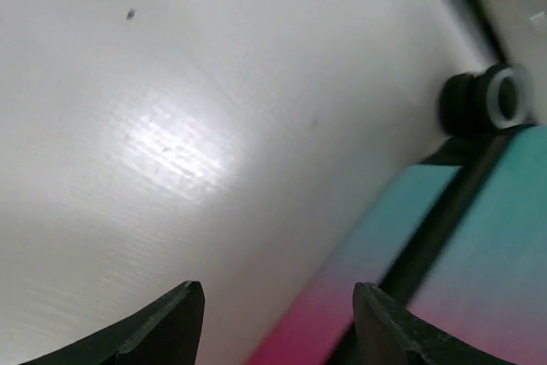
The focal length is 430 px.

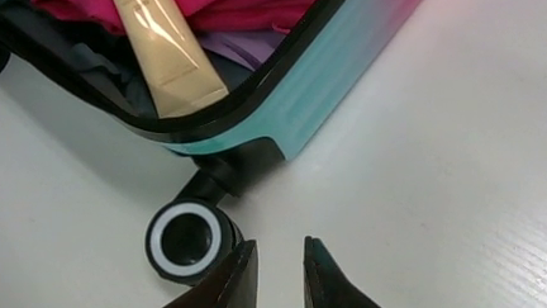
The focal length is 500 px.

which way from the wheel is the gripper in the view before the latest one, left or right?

left

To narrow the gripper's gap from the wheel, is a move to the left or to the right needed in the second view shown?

left

